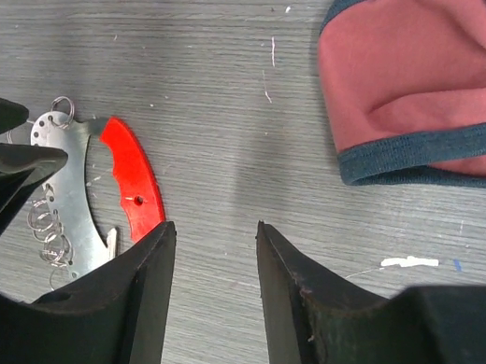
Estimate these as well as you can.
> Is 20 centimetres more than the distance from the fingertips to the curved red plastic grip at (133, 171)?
yes
